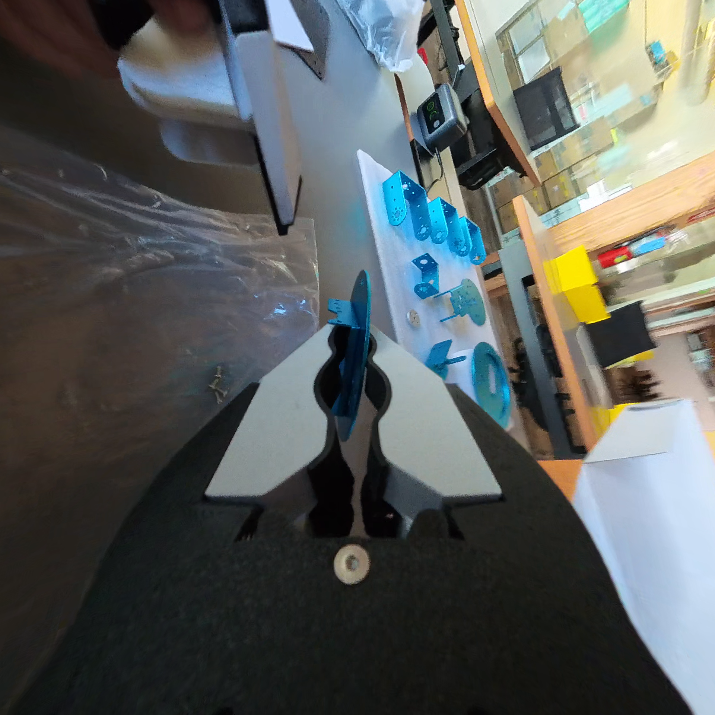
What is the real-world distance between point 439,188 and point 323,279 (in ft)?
1.26

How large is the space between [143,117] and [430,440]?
24.5 centimetres

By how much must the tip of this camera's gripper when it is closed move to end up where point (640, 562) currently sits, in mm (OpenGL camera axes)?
(416, -316, -287)

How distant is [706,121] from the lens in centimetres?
281.9

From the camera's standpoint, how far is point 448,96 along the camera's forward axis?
0.48 metres

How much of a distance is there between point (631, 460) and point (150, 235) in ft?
2.38

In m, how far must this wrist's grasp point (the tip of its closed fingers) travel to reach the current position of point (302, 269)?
0.12

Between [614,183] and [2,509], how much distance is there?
4676 millimetres

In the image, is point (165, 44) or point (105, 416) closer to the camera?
point (165, 44)

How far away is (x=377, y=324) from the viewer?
0.30m

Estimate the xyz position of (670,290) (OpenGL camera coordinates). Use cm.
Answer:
(467.7, 100.6, -448.7)

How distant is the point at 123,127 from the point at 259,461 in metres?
0.21

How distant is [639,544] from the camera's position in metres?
0.45

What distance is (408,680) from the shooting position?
3.9 cm

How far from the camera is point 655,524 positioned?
0.51 meters

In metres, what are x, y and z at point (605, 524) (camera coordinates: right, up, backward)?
(0.333, -0.223, -0.402)

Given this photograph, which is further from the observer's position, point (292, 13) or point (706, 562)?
point (706, 562)

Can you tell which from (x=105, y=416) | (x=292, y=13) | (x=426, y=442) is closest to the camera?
(x=426, y=442)

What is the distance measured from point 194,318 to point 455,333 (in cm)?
32.6

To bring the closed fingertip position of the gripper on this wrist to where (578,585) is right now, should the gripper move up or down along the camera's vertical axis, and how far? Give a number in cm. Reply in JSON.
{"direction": "down", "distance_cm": 5.3}

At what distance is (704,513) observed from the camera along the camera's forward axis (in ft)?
1.71

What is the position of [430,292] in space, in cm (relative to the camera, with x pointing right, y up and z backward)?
(8.6, 7.7, -35.4)

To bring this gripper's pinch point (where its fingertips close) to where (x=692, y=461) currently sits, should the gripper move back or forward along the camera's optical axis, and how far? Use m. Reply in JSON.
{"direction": "forward", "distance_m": 0.370}

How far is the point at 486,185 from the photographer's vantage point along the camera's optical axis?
4026mm

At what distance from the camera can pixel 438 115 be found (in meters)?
0.49

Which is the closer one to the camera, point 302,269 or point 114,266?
point 114,266

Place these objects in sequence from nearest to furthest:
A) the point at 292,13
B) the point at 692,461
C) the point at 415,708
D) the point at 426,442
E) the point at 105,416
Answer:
the point at 415,708, the point at 426,442, the point at 105,416, the point at 292,13, the point at 692,461
